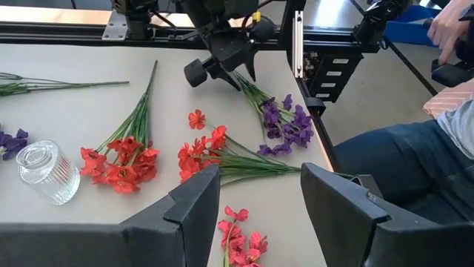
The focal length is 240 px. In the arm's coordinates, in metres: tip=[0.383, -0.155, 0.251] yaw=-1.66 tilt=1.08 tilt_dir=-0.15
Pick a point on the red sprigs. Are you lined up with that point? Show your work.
Red sprigs: at (121, 160)
Spot straight below the gripper: below the image
Offset right in the image ≈ -0.157 m
Offset up in the image ≈ 0.146 m
Image right, in the arm's axes = (cos(yaw), sin(yaw)) = (cos(-1.66), sin(-1.66)) = (-0.089, -0.996)
Image up, in the arm's axes = (-sin(yaw), cos(yaw)) = (0.996, -0.089)
Move = offset right × image right + offset up × image up = -0.157 × (-0.089, -0.996) + 0.146 × (0.996, -0.089) = (0.159, 0.143) m
New position = tip + move = (0.383, -0.155) + (0.159, 0.143) = (0.542, -0.012) m
Length of the move = √(0.159² + 0.143²) = 0.214 m
Lined up (within 0.02 m)? 0.214 ≥ 0.02, so no
